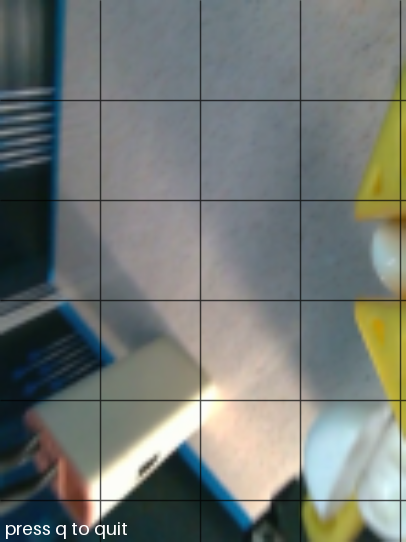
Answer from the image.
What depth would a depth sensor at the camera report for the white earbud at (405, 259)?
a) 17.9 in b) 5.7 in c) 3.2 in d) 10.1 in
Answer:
c
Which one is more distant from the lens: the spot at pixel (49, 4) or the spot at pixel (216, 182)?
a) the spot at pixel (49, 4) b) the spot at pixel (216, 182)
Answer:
a
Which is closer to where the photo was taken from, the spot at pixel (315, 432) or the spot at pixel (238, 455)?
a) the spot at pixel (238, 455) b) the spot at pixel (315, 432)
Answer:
b
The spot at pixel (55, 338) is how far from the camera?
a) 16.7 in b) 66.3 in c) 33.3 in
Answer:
c
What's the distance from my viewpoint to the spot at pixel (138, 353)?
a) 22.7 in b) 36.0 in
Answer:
a
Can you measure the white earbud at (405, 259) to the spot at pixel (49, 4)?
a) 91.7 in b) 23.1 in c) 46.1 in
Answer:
b
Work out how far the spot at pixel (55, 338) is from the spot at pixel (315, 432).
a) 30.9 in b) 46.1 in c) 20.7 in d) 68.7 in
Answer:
a
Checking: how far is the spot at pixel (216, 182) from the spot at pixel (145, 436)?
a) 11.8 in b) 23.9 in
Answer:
a
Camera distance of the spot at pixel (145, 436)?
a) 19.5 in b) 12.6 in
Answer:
a
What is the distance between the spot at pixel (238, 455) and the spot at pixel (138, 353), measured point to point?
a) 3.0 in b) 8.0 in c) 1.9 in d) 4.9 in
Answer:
b
